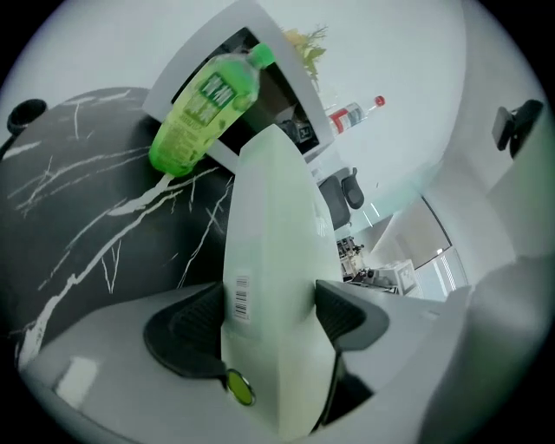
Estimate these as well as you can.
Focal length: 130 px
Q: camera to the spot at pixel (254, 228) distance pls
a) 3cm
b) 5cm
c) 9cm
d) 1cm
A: c)
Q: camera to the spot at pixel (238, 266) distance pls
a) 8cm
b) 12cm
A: a)
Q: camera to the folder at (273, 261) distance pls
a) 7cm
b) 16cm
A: a)
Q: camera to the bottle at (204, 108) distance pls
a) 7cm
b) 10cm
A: b)
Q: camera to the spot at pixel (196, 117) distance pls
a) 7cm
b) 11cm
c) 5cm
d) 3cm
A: b)
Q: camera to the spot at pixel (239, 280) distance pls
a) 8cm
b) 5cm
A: a)
